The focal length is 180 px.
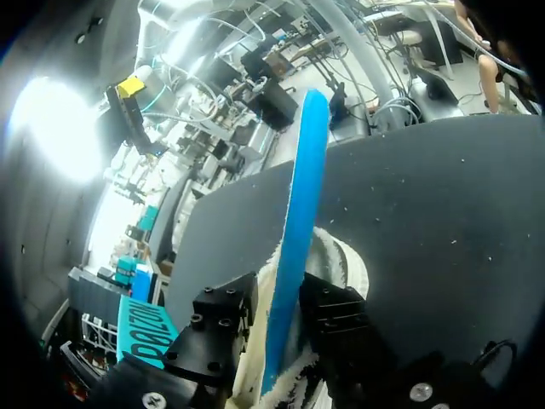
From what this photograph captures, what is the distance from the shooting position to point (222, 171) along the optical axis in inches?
113.86

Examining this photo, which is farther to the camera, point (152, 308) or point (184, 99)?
point (184, 99)

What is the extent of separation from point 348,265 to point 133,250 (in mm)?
6219

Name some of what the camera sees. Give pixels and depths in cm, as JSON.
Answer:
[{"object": "blue-backed insole", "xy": [298, 230], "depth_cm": 7.1}]

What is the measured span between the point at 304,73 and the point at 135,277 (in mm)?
3938

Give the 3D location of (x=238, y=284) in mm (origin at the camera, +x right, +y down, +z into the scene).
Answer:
(-22, 41, 93)

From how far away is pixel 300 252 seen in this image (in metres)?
0.072

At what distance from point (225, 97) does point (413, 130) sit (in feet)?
7.389

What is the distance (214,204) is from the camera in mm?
443

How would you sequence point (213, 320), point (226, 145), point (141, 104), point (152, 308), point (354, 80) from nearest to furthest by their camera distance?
point (213, 320)
point (141, 104)
point (152, 308)
point (354, 80)
point (226, 145)

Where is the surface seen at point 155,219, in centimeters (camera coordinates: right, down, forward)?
(-171.6, 12.9, 209.5)

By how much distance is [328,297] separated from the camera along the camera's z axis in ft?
0.246

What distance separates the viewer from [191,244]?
0.451 m

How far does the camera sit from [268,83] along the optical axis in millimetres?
1774

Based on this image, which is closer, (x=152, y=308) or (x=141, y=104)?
(x=141, y=104)

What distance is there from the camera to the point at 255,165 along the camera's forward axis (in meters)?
1.928

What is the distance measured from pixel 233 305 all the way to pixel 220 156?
7.896 feet

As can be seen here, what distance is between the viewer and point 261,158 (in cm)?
189.4
